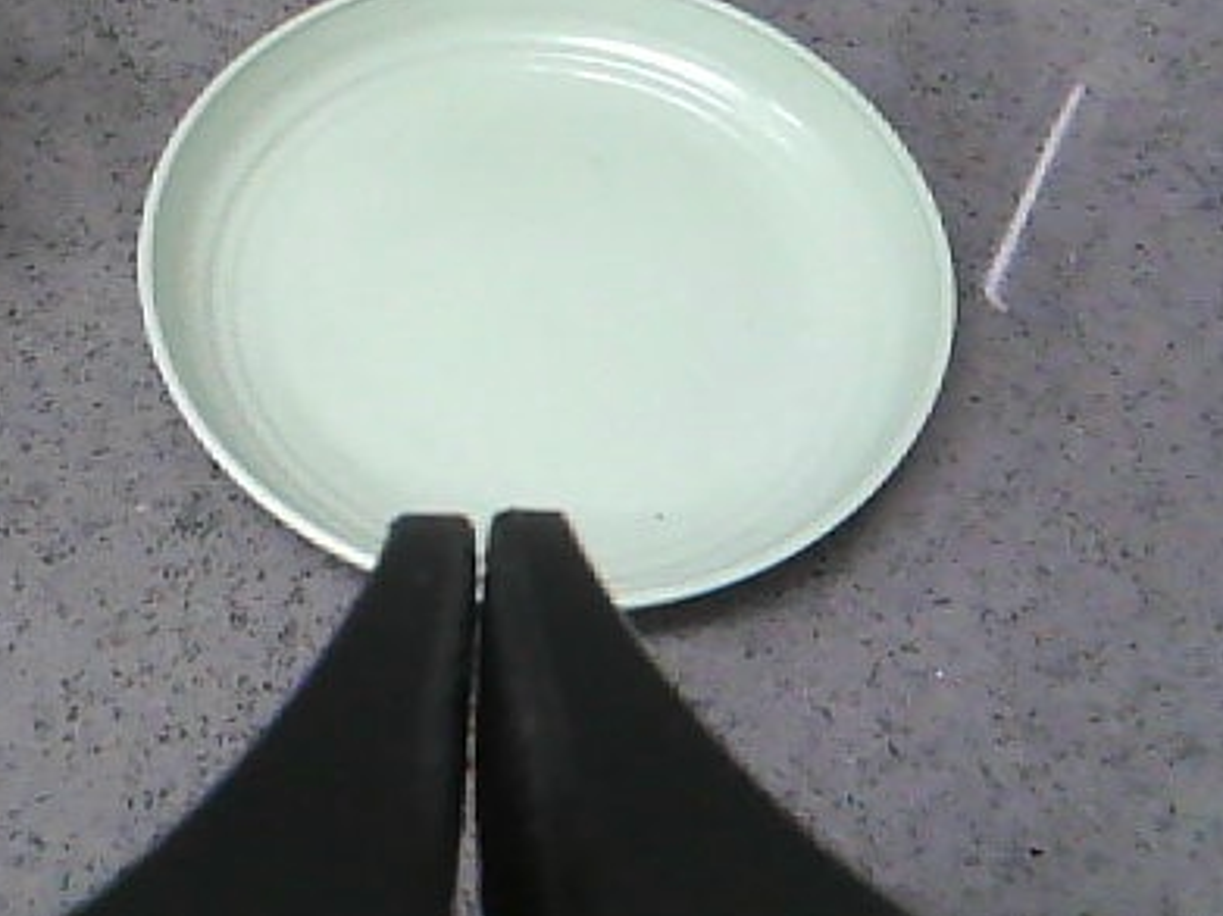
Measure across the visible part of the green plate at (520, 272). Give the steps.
Physical size ≈ 19.5 cm
Edges: (144, 216), (948, 337)
Size in the image = √((948 - 144)² + (337 - 216)²) = 813 px
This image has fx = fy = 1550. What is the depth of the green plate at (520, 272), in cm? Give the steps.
Depth = focal length × physical size / size in the image = 1550 × 19.5 / 813 = 37.2 cm
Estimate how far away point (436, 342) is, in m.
0.39
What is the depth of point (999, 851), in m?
0.32
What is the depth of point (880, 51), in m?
0.47
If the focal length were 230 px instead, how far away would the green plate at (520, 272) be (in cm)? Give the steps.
Depth = focal length × physical size / size in the image = 230 × 19.5 / 813 = 5.5 cm
